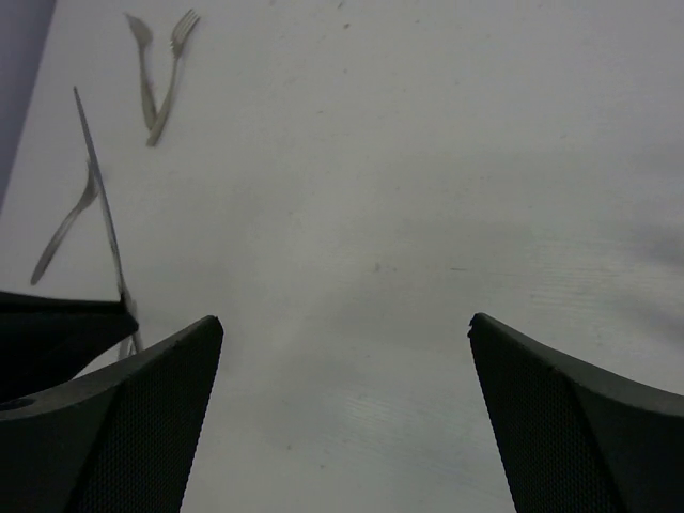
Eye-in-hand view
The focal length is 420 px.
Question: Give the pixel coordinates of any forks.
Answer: x=175, y=68

